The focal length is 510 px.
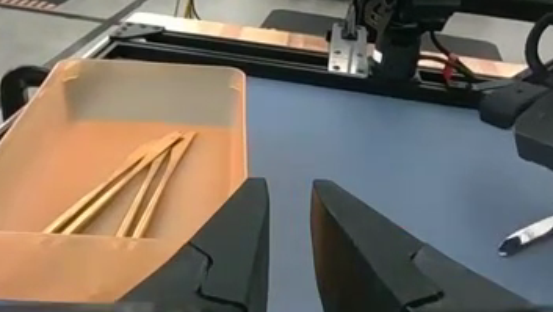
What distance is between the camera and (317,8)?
11.347 feet

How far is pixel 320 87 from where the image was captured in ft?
2.103

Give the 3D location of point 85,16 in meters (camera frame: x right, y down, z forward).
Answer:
(-1.191, -0.865, 3.019)

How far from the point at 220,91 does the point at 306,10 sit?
304.0cm

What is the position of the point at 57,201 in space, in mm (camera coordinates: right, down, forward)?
(-181, 37, 411)

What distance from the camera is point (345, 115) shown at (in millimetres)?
586

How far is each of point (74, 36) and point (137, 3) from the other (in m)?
0.648

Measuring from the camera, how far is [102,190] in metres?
0.424

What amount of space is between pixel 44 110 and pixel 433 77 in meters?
0.468

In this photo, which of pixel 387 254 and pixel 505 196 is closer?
pixel 387 254

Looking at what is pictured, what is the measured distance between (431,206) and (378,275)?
41.4cm

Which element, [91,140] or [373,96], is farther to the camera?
[373,96]

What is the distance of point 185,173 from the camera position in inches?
18.29

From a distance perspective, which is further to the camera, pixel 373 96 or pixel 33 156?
pixel 373 96

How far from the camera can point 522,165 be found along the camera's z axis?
0.538 meters

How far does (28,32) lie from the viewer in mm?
2741

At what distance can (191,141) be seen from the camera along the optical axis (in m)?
0.505

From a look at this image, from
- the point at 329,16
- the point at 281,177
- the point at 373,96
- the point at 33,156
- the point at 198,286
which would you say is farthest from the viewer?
the point at 329,16

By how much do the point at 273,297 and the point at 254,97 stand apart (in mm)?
294

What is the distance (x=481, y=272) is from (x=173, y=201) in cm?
25.0

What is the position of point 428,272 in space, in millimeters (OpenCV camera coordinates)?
(20, 15, 69)

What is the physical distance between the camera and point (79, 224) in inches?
15.18

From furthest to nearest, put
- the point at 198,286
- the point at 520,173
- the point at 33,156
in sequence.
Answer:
the point at 520,173
the point at 33,156
the point at 198,286
